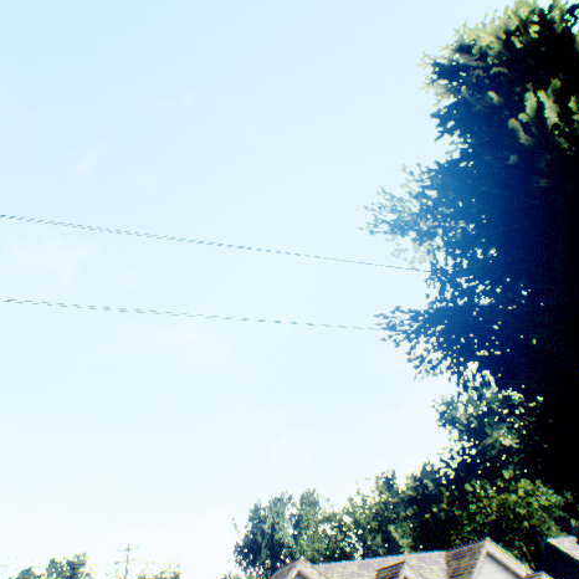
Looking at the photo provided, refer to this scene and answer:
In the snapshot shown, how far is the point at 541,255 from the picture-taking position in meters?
3.99

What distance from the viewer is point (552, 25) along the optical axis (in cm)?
414

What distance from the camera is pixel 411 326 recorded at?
9.48 metres

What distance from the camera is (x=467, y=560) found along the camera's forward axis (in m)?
31.2

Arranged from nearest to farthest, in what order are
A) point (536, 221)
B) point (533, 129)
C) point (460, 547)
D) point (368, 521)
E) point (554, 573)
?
1. point (533, 129)
2. point (536, 221)
3. point (460, 547)
4. point (554, 573)
5. point (368, 521)

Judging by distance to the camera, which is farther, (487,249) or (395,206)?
(395,206)

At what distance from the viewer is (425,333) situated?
9277mm

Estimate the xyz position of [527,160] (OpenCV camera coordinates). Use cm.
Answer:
(206, -114, 350)

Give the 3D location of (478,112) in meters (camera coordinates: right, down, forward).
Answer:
(2.25, -2.14, 4.76)

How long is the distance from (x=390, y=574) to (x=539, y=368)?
93.4ft

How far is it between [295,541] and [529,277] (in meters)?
91.7

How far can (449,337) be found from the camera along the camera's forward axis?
29.9 feet

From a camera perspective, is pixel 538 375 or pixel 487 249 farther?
pixel 487 249

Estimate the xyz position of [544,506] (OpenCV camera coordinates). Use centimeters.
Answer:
(4301, 3637, 7051)

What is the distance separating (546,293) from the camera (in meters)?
4.31

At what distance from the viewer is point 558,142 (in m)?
3.65

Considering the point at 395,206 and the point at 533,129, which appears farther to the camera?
the point at 395,206

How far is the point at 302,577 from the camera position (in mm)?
26442

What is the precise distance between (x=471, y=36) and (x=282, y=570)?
3244 cm

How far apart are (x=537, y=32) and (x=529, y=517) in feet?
247

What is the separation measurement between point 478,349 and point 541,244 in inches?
218

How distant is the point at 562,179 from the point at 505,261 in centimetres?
99

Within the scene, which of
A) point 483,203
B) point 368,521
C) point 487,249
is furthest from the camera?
point 368,521
